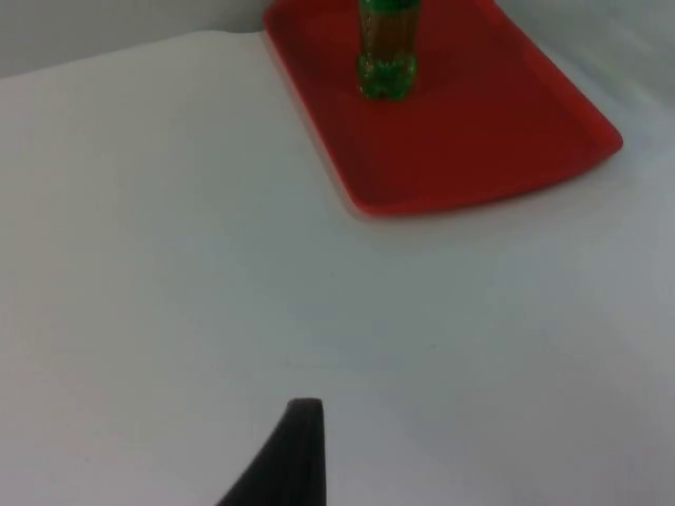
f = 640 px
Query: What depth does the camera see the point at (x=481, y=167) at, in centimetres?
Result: 57.7 cm
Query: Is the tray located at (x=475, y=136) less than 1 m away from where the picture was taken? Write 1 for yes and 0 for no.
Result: 1
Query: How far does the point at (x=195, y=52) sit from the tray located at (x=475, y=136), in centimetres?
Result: 31.6 cm
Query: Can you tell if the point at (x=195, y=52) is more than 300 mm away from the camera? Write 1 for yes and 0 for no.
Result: 1
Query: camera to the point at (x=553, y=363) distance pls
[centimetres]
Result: 45.3 cm
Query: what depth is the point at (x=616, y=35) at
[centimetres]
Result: 72.2 cm
